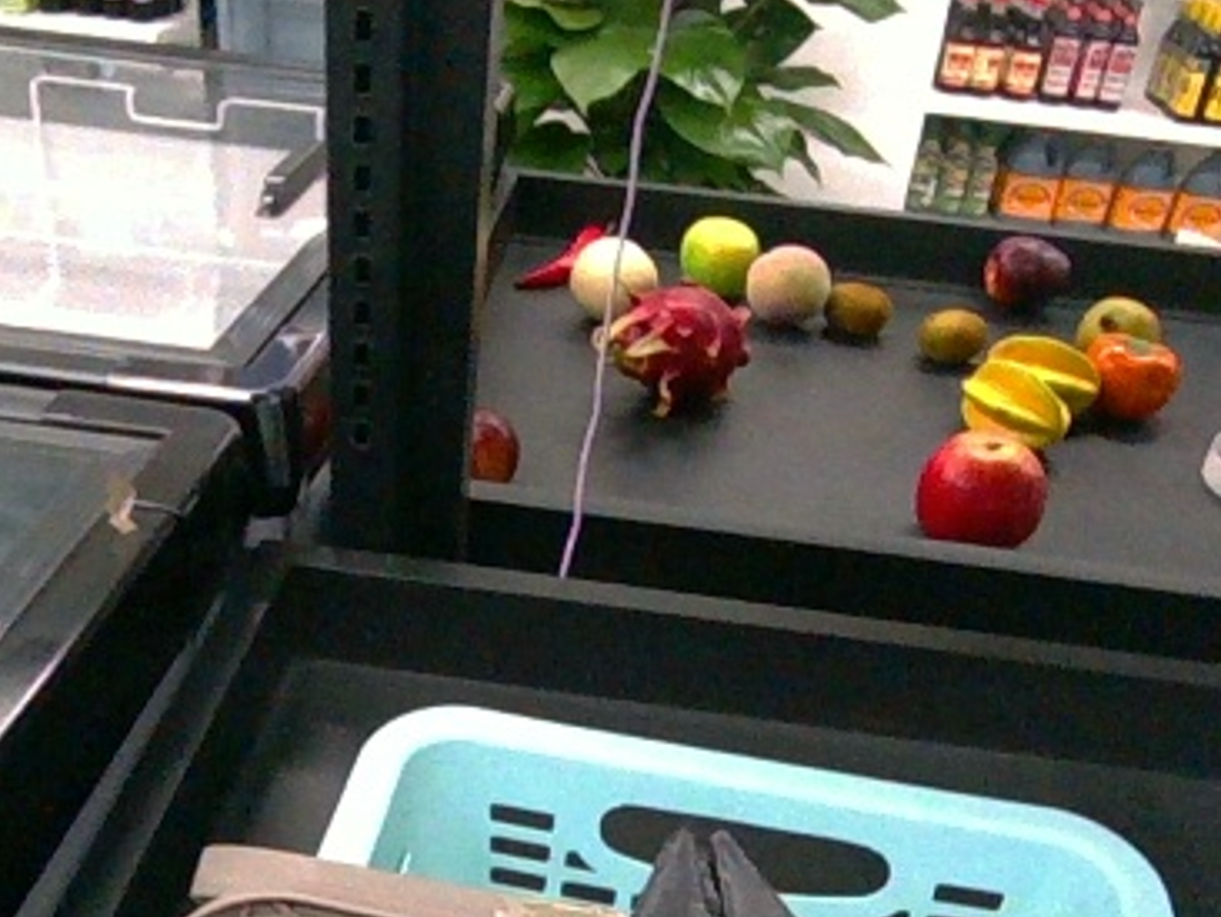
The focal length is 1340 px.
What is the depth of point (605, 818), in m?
0.533
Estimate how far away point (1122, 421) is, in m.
1.231
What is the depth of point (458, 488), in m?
0.852
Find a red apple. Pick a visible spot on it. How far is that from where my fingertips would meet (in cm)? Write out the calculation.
Where the fingertips would meet: pixel (677, 904), depth: about 10.2 cm
Red apple: pixel (979, 488), depth: about 98.7 cm
Ahead = object depth - fingertip depth = 98.7 - 10.2 = 88.5 cm
Right of the fingertips: about 30.1 cm
Down from the fingertips: about -12.2 cm
Straight-line distance = sqrt(ahead^2 + right^2 + down^2) = sqrt(88.5^2 + 30.1^2 + (-12.2)^2) = 94.3 cm
